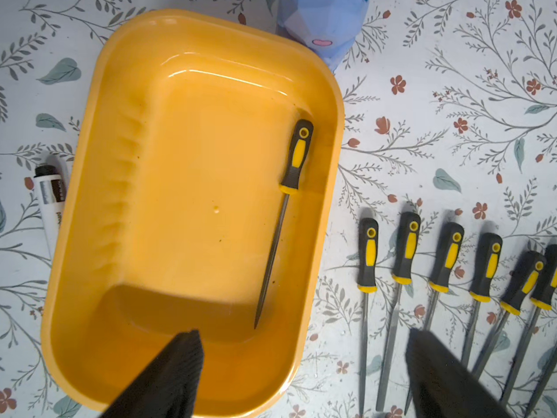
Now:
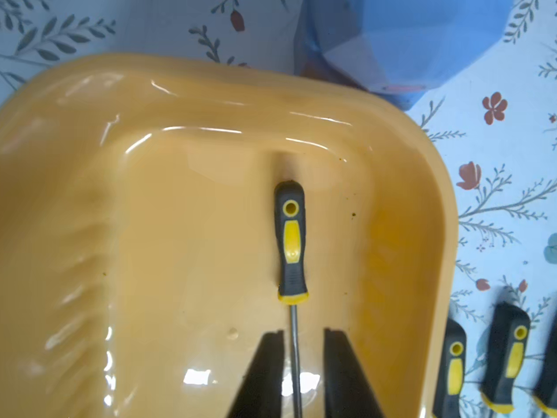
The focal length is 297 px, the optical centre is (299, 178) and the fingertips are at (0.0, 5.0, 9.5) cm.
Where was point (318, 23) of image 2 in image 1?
[282, 10]
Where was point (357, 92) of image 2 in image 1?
[299, 45]
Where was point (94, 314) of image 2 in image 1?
[128, 181]
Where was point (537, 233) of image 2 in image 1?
[428, 167]
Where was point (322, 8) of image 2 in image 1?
[284, 3]
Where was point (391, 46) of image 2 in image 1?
[310, 16]
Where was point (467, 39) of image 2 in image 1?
[342, 16]
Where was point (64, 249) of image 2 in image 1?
[124, 129]
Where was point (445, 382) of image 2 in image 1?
[364, 257]
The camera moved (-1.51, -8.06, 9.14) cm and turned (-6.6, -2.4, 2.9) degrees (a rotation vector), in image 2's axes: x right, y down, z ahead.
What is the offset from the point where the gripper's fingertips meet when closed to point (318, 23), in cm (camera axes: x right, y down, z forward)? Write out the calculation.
Same point in image 1: (282, 10)
Lens distortion: small, but non-square pixels can throw off triangulation
Depth: about 8.8 cm
Right of the camera: about 0.6 cm
Down from the camera: about -4.3 cm
From the fingertips = (right, down, depth) - fingertips = (0.6, -4.3, 8.8) - (0.0, 5.0, 9.5) = (0.6, -9.3, -0.7) cm
Between the fingers? no
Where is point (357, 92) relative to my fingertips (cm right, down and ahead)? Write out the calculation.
Same point in image 1: (299, 45)
Lens distortion: small, but non-square pixels can throw off triangulation
Depth: about 9.8 cm
Right of the camera: about 1.9 cm
Down from the camera: about -2.7 cm
From the fingertips = (right, down, depth) - fingertips = (1.9, -2.7, 9.8) - (0.0, 5.0, 9.5) = (1.9, -7.7, 0.3) cm
Between the fingers? no
